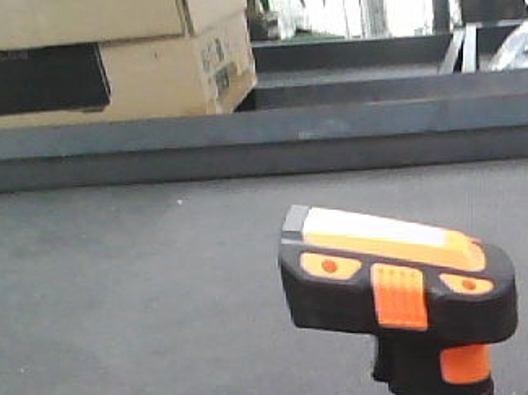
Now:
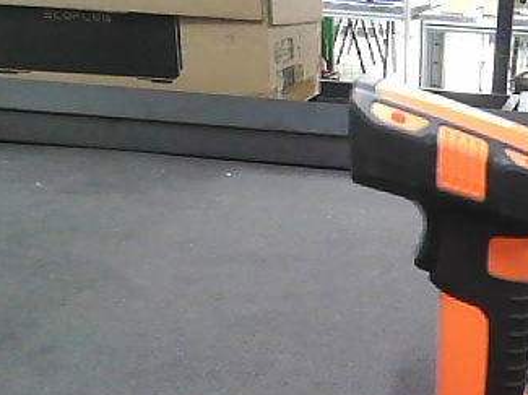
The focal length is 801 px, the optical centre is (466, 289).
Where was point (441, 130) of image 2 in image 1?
[373, 270]
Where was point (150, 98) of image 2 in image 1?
[87, 134]
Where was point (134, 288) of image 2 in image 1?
[106, 371]
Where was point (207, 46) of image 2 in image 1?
[132, 68]
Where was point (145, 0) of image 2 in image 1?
[58, 32]
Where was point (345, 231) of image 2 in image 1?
hidden
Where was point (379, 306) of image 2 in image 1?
[350, 351]
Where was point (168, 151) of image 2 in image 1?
[114, 182]
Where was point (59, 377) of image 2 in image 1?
out of view
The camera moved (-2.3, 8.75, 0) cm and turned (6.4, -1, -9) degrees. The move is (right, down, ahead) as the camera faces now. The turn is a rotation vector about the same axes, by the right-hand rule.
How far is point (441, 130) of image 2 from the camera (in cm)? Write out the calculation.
Same point in image 1: (373, 270)
Lens distortion: small
Without the rotation = (373, 270) rotated by (-6.4, 1, 9) degrees = (384, 346)
Shift in y = 346 - 130 = 216 px
Pixels from centre = 346 - 289 = 57 px
Depth = (focal length * move down - pixels from centre * move ahead) / shift = (801 * 8.75 - 57 * 0) / 216 = (7008.75 - 0) / 216 = 7008.75 / 216 = 32.4 cm
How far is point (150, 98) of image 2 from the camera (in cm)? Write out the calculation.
Same point in image 1: (87, 134)
Lens distortion: small
Without the rotation = (87, 134) rotated by (-6.4, 1, 9) degrees = (132, 171)
Shift in y = 171 - 98 = 73 px
Pixels from centre = 171 - 289 = -118 px
Depth = (focal length * move down - pixels from centre * move ahead) / shift = (801 * 8.75 - (-118) * 0) / 73 = (7008.75 - 0) / 73 = 7008.75 / 73 = 96.0 cm
